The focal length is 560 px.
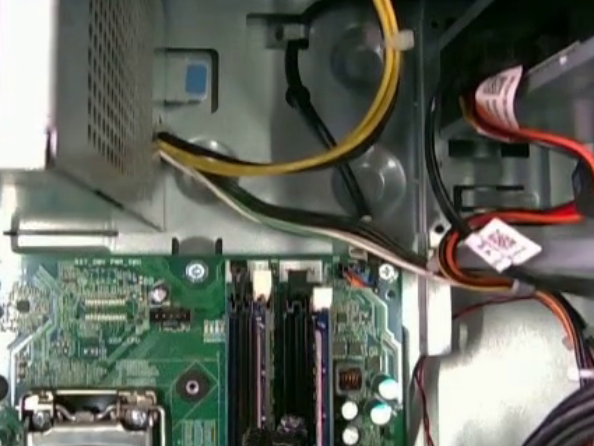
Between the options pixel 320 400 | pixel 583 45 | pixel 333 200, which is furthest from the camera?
pixel 333 200

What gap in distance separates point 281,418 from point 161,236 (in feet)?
0.27

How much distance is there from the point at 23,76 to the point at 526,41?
0.14 metres

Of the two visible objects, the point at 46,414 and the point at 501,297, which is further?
the point at 501,297

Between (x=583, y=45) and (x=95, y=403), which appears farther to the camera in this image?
(x=95, y=403)

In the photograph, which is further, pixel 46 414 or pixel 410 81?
pixel 410 81

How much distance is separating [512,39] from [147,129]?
0.11 meters

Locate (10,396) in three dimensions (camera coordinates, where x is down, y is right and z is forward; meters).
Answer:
(0.064, -0.106, 0.193)

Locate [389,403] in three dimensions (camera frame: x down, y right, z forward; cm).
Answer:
(6.7, 3.4, 21.0)

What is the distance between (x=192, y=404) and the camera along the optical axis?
20.4cm

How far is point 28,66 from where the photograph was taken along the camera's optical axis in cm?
6.7

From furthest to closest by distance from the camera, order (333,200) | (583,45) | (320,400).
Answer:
1. (333,200)
2. (320,400)
3. (583,45)

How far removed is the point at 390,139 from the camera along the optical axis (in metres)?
0.23

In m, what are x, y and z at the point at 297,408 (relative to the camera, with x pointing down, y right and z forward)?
(0.068, 0.000, 0.202)

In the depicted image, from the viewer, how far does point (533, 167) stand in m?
0.23

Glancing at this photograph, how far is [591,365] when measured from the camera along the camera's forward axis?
185 millimetres

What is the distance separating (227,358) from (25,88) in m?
0.15

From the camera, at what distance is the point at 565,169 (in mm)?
237

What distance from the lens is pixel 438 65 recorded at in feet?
0.76

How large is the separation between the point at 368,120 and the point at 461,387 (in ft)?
0.42

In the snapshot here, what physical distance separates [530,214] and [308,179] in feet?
0.28

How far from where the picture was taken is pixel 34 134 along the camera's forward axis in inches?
2.62

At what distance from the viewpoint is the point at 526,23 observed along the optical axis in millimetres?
171
